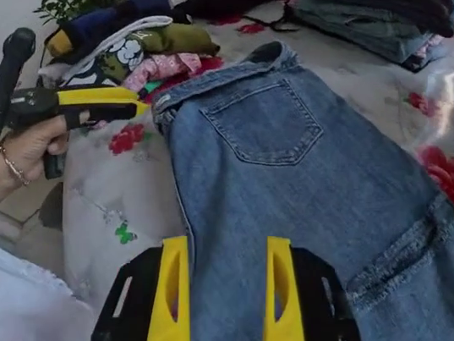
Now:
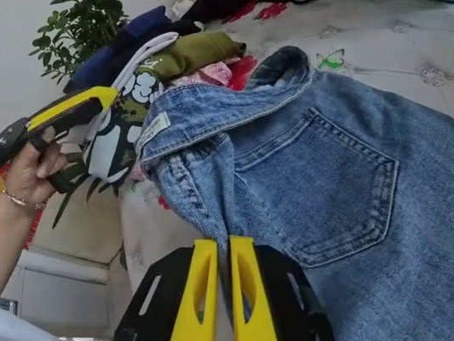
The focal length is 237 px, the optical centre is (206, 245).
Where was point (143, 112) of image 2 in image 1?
[121, 70]
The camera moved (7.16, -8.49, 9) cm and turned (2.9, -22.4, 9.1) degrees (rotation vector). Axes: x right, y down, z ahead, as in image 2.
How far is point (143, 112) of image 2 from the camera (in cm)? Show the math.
In image 1: (121, 70)
Lens distortion: too large to triangulate
Depth by eye: about 48.9 cm
